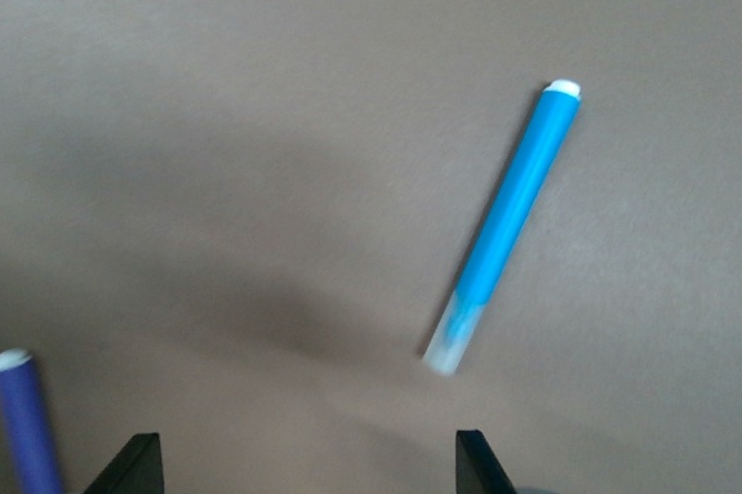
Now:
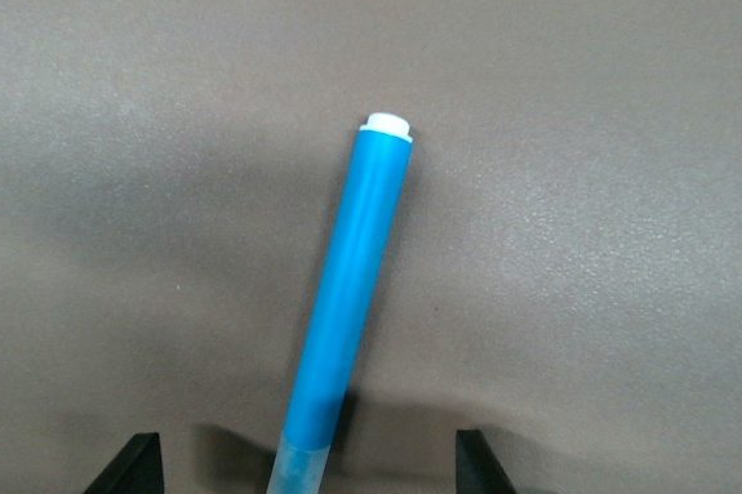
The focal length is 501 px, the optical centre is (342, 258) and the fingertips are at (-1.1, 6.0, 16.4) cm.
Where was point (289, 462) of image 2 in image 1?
[459, 311]
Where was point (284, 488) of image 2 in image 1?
[452, 328]
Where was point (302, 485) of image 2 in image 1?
[462, 329]
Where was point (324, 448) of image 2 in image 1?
[482, 306]
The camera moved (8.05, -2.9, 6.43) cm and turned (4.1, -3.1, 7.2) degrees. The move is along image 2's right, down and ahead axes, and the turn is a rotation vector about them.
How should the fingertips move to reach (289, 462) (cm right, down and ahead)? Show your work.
Match in image 1: (459, 311)
Lens distortion: small
Without the rotation = (459, 311) rotated by (-4.1, 3.1, -7.2) degrees = (497, 331)
Shift in x = 497 − 289 = 208 px
Pixels from centre = 497 − 342 = 155 px
Depth = (focal length × move right − pixels from centre × move ahead) / shift = (501 × 8.05 − 155 × 6.43) / 208 = (4033.05 − 996.65) / 208 = 3036.4 / 208 = 14.6 cm
Right of the camera = (x − centre x) × depth / focal length = (289 − 342) × 14.6 / 501 = -1.5 cm
Down from the camera = (y − centre y) × depth / focal length = (462 − 258) × 14.6 / 501 = 5.9 cm
From the fingertips = (right, down, depth) − fingertips = (-1.5, 5.9, 14.6) − (-1.1, 6.0, 16.4) = (-0.4, -0.1, -1.8) cm
Between the fingers? yes
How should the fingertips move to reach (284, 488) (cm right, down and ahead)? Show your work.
Match in image 1: (452, 328)
Lens distortion: small
Without the rotation = (452, 328) rotated by (-4.1, 3.1, -7.2) degrees = (493, 350)
Shift in x = 493 − 284 = 209 px
Pixels from centre = 493 − 342 = 151 px
Depth = (focal length × move right − pixels from centre × move ahead) / shift = (501 × 8.05 − 151 × 6.43) / 209 = (4033.05 − 970.93) / 209 = 3062.12 / 209 = 14.7 cm
Right of the camera = (x − centre x) × depth / focal length = (284 − 342) × 14.7 / 501 = -1.7 cm
Down from the camera = (y − centre y) × depth / focal length = (488 − 258) × 14.7 / 501 = 6.7 cm
From the fingertips = (right, down, depth) − fingertips = (-1.7, 6.7, 14.7) − (-1.1, 6.0, 16.4) = (-0.6, 0.7, -1.7) cm
Between the fingers? yes
